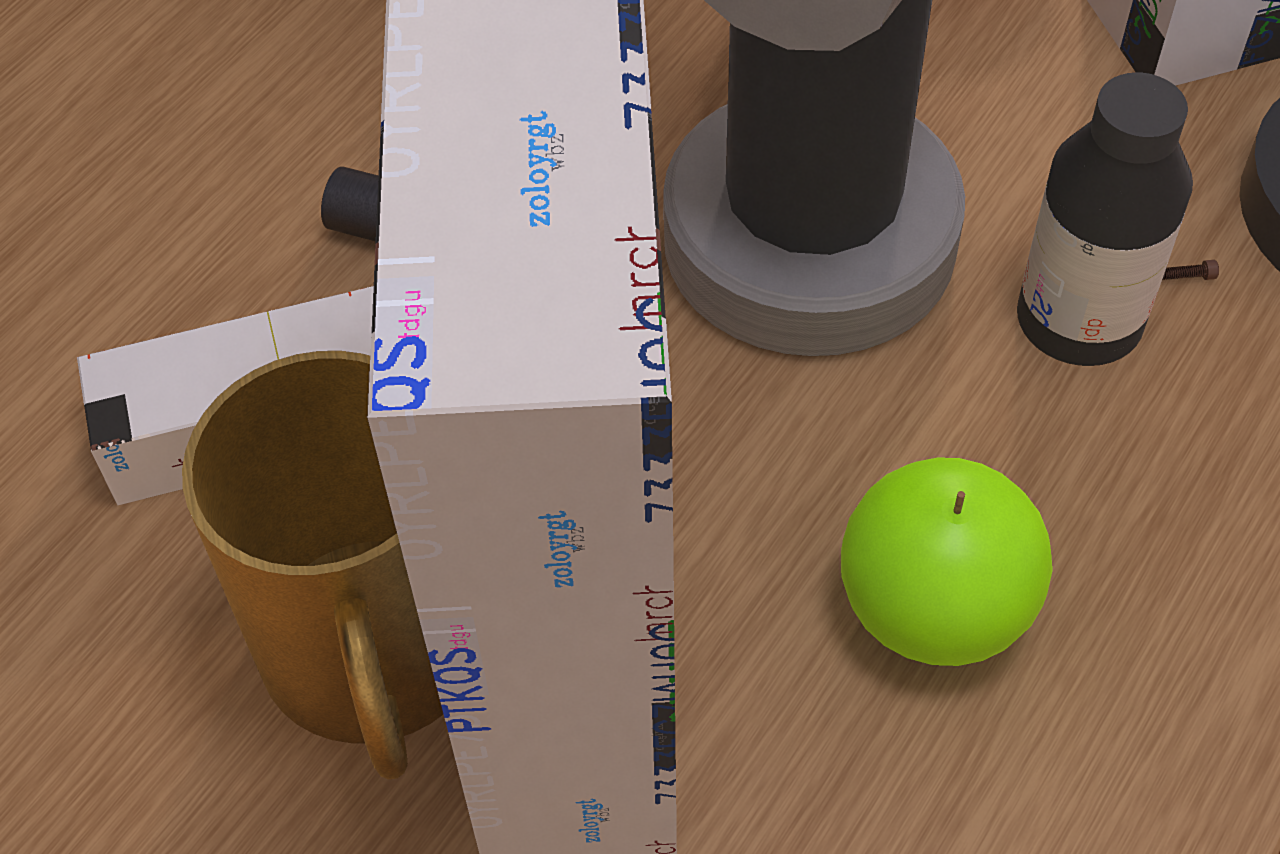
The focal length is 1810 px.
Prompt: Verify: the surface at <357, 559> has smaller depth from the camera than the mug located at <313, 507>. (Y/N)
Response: Y

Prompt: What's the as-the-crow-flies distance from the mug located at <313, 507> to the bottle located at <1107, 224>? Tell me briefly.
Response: approx 0.291 metres

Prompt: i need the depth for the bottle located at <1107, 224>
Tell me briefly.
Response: Close to 0.627 metres.

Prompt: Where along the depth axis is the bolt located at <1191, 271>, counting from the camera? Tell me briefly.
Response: 0.711 metres from the camera.

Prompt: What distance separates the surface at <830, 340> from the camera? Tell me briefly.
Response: About 0.686 metres.

